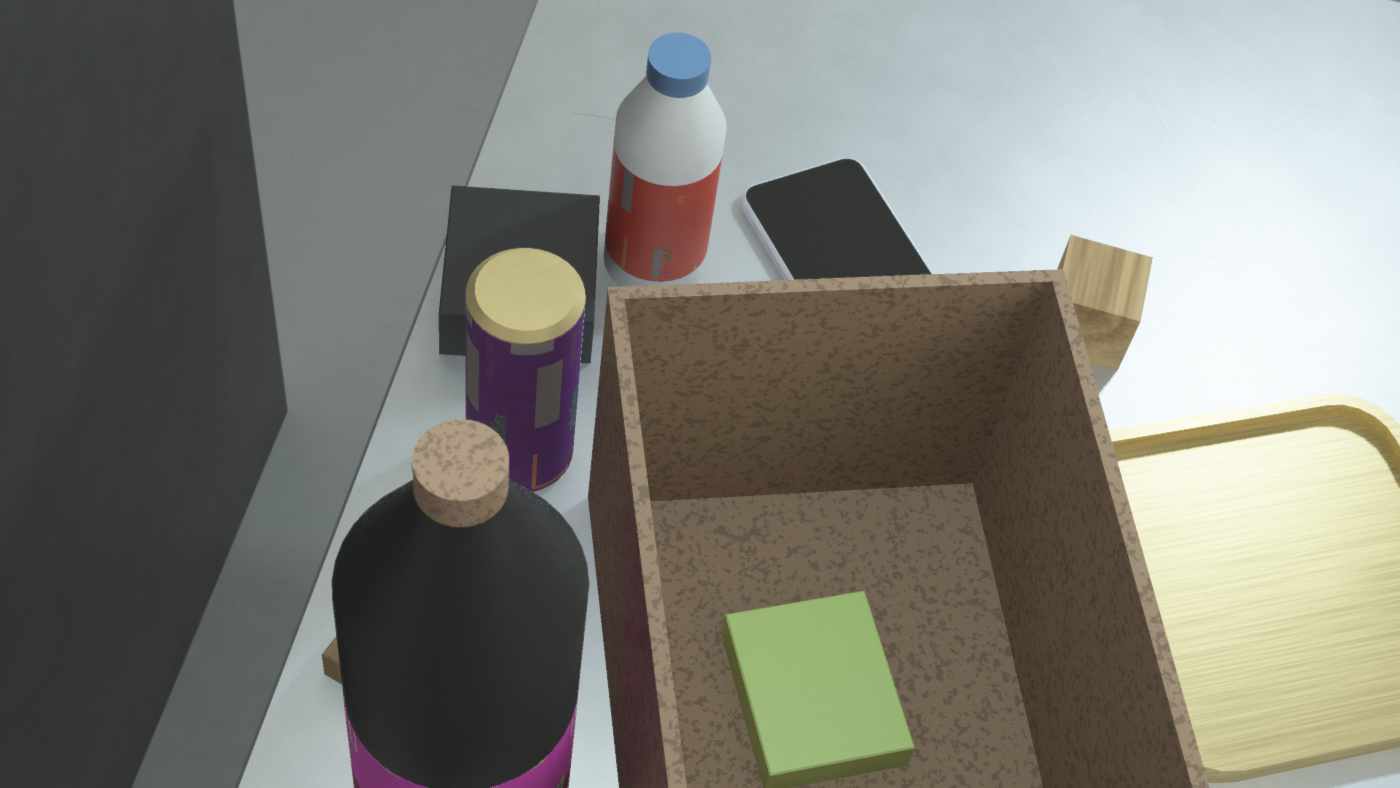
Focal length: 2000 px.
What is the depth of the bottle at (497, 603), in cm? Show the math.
True size ≈ 8.6 cm
Opposite edges: (332, 603), (587, 603)
Size in the image = 587 - 332 = 255 px
Depth = focal length · true size / size in the image = 2000 · 8.6 / 255 = 67.5 cm
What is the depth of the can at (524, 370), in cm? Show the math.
True size ≈ 5.1 cm
Opposite edges: (466, 370), (579, 370)
Size in the image = 579 - 466 = 113 px
Depth = focal length · true size / size in the image = 2000 · 5.1 / 113 = 90.3 cm
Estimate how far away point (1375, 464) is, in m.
1.03
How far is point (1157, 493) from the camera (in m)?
1.01
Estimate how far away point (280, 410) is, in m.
1.91
